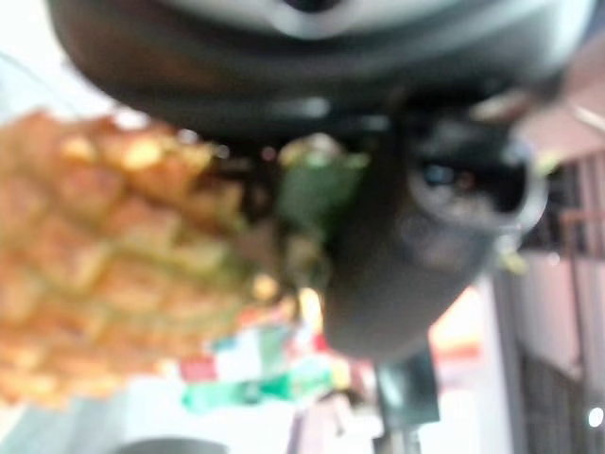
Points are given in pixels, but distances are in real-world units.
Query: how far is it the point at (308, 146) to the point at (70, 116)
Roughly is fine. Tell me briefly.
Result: Best guess: 296 mm.
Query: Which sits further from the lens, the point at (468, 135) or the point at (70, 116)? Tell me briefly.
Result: Farther: the point at (70, 116)
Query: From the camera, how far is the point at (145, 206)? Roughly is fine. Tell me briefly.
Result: Estimated at 74 mm.
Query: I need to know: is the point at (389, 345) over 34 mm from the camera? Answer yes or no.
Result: Yes
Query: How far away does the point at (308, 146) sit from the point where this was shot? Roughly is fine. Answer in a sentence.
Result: The camera is 73 mm from the point at (308, 146).
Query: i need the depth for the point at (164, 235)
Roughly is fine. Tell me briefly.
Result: Somewhere near 74 mm.
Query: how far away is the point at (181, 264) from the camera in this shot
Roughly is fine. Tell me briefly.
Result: 77 mm, roughly.
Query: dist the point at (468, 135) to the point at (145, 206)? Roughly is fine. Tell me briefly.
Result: Just about 76 mm.
